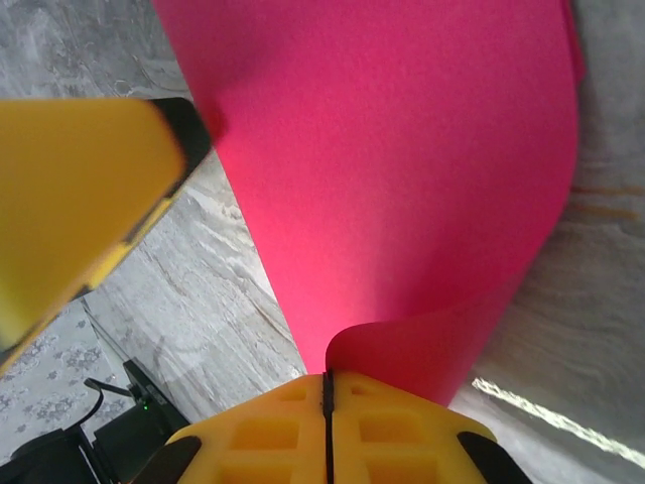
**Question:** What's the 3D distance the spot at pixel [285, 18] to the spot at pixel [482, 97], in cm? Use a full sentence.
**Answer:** The spot at pixel [482, 97] lies at a distance from the spot at pixel [285, 18] of about 4.6 cm.

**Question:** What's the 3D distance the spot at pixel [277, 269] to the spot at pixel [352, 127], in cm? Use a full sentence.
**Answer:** The spot at pixel [352, 127] lies at a distance from the spot at pixel [277, 269] of about 6.0 cm.

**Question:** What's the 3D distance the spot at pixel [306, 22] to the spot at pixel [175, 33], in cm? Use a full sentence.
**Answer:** The spot at pixel [175, 33] lies at a distance from the spot at pixel [306, 22] of about 5.8 cm.

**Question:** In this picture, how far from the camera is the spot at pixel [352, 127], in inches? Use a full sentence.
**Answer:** The z-distance from the camera to the spot at pixel [352, 127] is 3.2 in.

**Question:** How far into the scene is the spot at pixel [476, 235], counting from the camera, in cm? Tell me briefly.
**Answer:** The depth of the spot at pixel [476, 235] is 7.2 cm.

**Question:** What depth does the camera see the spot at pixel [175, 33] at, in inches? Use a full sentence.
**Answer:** The spot at pixel [175, 33] lies at roughly 4.6 in from the camera.

